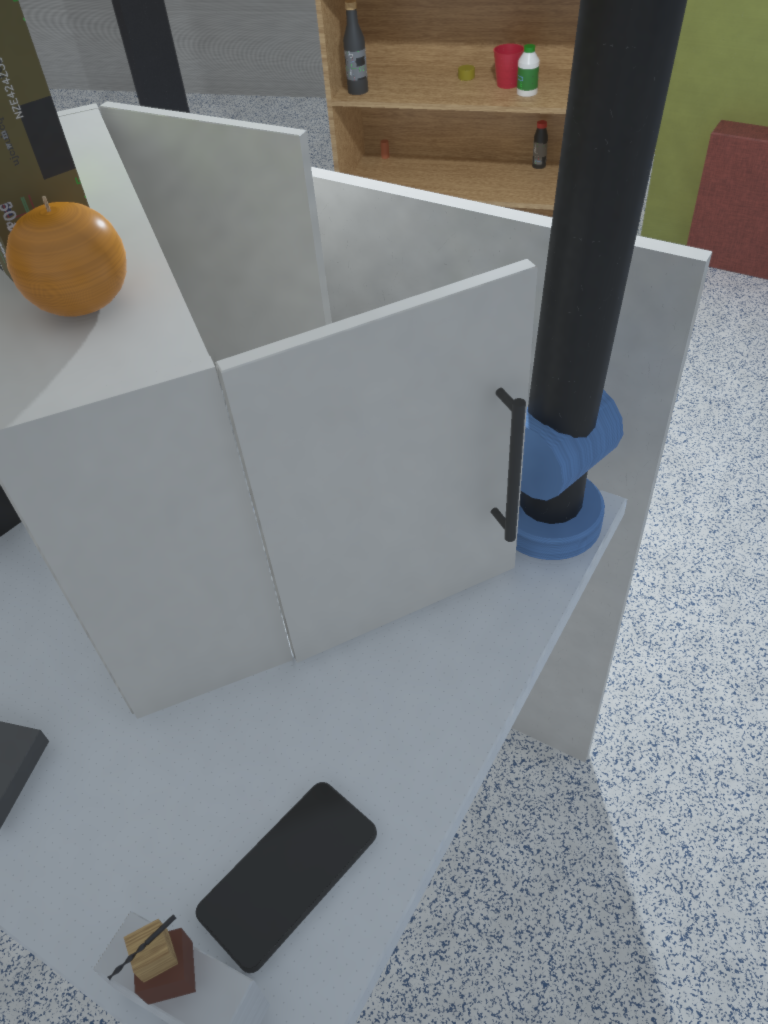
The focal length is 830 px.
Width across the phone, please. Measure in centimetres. About 7.2cm
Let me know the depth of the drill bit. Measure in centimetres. About 54.1cm
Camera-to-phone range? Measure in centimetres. About 68.3cm
